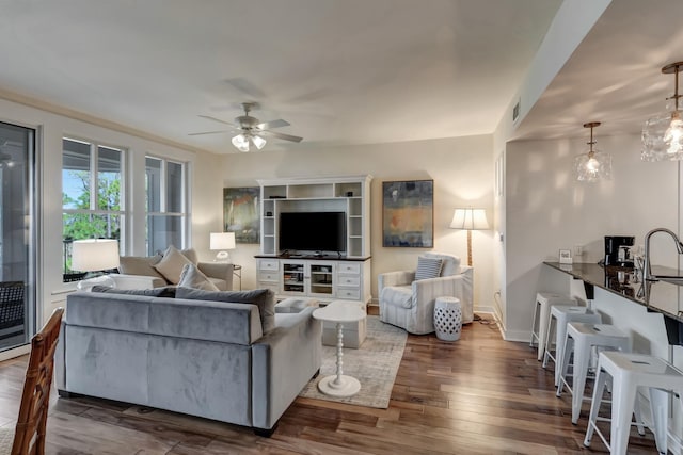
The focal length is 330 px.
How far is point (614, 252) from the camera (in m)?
3.12
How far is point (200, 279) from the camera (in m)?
2.67
